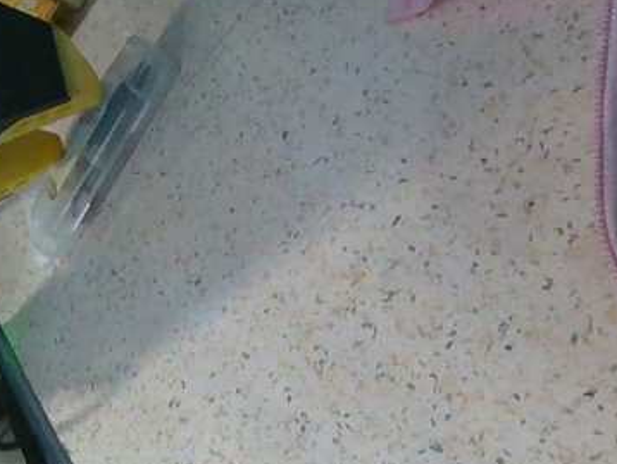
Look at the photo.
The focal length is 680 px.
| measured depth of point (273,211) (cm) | 27.9 |
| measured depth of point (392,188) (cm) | 24.2 |
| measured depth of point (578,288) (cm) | 19.1 |
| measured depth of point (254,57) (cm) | 31.3 |
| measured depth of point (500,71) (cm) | 22.6 |
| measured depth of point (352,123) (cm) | 26.3 |
